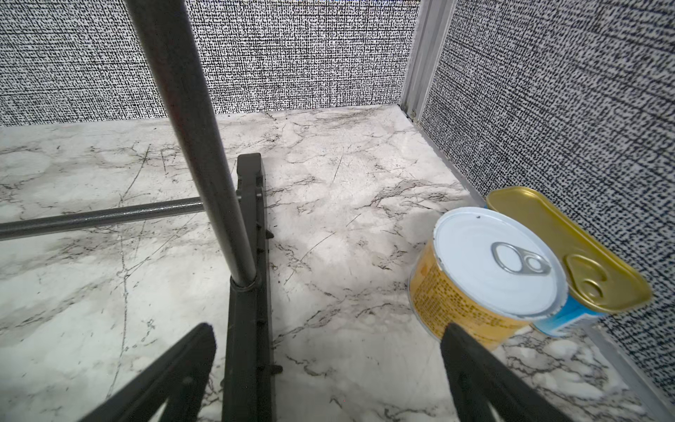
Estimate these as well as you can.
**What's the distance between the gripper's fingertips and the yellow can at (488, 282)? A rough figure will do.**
0.10 m

